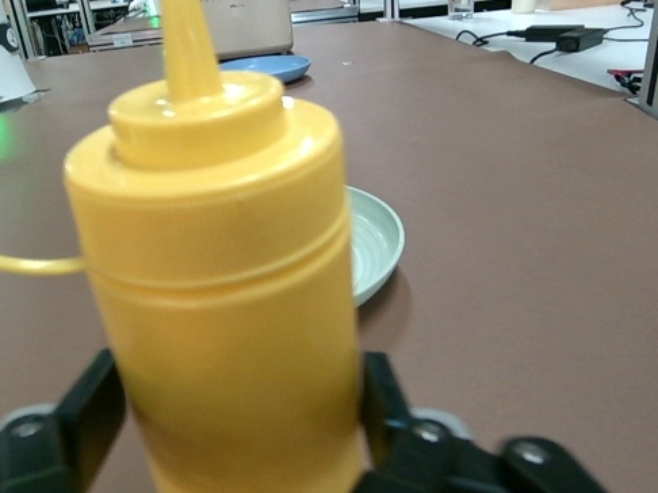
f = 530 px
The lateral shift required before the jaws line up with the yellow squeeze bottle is 0.002 m to the left.
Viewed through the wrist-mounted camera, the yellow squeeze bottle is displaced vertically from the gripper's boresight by 0.065 m up.
